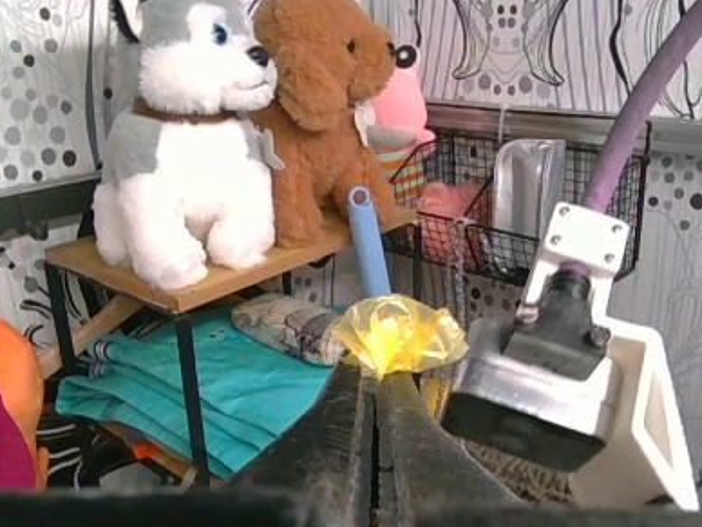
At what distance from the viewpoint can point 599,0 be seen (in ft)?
2.36

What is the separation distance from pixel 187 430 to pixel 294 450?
20.08 inches

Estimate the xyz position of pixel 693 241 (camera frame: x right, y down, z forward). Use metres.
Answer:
(0.359, -0.022, 0.718)

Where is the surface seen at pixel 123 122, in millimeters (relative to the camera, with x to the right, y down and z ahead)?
(-172, -107, 547)

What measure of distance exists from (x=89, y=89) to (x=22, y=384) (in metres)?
0.28

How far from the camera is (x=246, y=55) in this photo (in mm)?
528

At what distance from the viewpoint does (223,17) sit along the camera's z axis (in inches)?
20.72

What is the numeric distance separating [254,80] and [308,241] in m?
0.15

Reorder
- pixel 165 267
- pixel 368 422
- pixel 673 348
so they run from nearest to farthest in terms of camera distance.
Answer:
pixel 368 422, pixel 165 267, pixel 673 348

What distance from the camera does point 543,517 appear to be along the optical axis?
0.03 meters

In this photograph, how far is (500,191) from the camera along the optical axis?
69.1cm

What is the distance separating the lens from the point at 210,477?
56.8cm

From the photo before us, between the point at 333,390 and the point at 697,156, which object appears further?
the point at 697,156

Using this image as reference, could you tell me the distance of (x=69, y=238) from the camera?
0.69 m

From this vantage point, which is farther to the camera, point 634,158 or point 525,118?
point 525,118

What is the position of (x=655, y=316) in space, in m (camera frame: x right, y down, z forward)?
(0.343, 0.059, 0.770)

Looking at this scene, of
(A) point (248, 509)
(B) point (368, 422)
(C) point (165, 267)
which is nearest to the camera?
(A) point (248, 509)

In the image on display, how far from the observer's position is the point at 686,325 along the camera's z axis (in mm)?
746

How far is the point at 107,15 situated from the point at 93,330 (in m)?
0.30

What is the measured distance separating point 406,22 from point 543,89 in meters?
0.21

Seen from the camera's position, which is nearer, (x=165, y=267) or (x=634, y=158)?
(x=165, y=267)

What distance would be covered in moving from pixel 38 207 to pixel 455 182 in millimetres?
469

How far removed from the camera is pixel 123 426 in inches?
24.51
